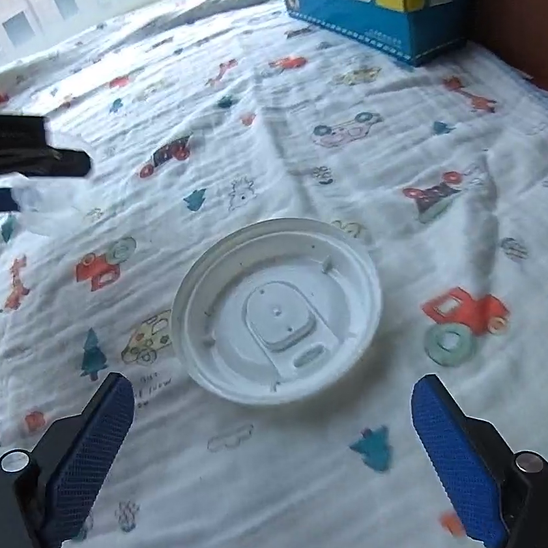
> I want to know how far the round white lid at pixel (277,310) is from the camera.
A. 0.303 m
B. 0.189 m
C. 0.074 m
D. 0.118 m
B
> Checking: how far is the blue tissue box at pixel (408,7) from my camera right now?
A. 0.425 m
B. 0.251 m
B
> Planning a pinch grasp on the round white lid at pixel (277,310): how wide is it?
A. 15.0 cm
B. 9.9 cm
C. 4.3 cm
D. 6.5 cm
B
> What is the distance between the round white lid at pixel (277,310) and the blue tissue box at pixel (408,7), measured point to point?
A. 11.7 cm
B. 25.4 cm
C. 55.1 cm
B
